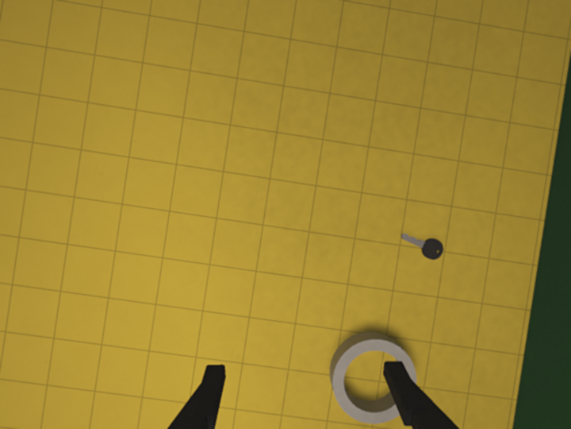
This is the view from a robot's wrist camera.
### From where this photo was taken, how far away is the key @ (427, 246)?
1. 162cm
2. 41cm
3. 324cm
4. 81cm
2. 41cm

### I need the actual distance from the key @ (427, 246) to the point at (407, 175), not the on-screen one.
1. 20cm
2. 9cm
2. 9cm

### Determine whether the point at (396, 57) is located at a distance greater than 20cm from the camera.
1. No
2. Yes
2. Yes

### how far between the point at (56, 265) and the point at (134, 161)
1. 7cm
2. 24cm
3. 16cm
4. 11cm
3. 16cm

### Say the depth of the point at (56, 265).
1. 84cm
2. 39cm
2. 39cm

### depth of the point at (21, 129)
1. 39cm
2. 18cm
1. 39cm

### Report the depth value at the point at (134, 161).
1. 79cm
2. 157cm
3. 40cm
3. 40cm

### Report the depth value at the point at (33, 319).
1. 5cm
2. 20cm
3. 39cm
4. 10cm
3. 39cm

